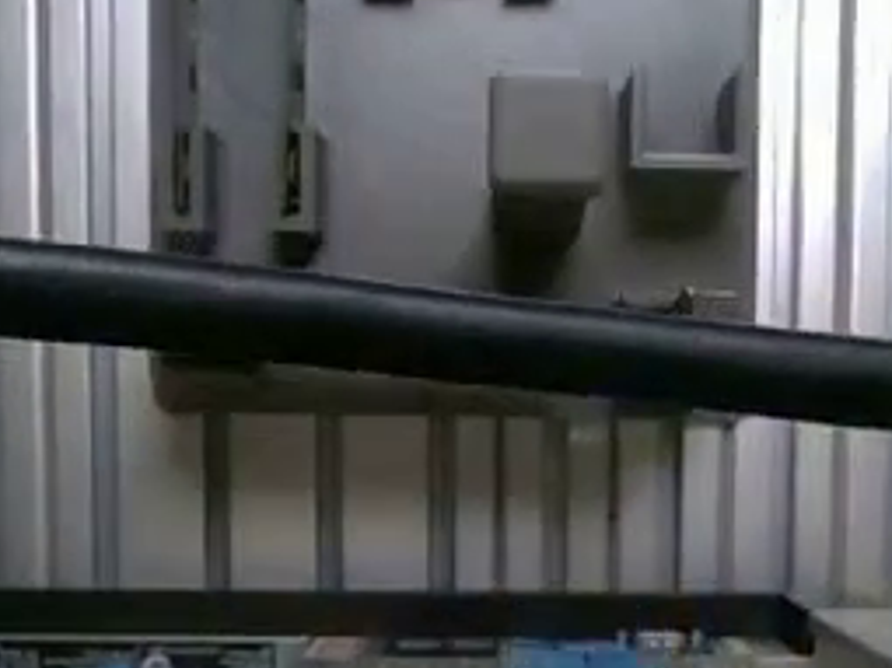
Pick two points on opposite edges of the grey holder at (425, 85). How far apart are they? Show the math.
Actual size ≈ 20.3 cm
Opposite edges: (152, 40), (757, 40)
Size in the image = 757 − 152 = 605 px
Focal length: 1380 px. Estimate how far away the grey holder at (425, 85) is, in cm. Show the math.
Depth = focal length × actual size ÷ size in the image = 1380 × 20.3 ÷ 605 = 46.3 cm
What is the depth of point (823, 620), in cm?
41.3
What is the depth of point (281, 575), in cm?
48.2
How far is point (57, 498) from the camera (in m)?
0.479
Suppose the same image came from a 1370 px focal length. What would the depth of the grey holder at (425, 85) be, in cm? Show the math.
Depth = focal length × actual size ÷ size in the image = 1370 × 20.3 ÷ 605 = 46.0 cm
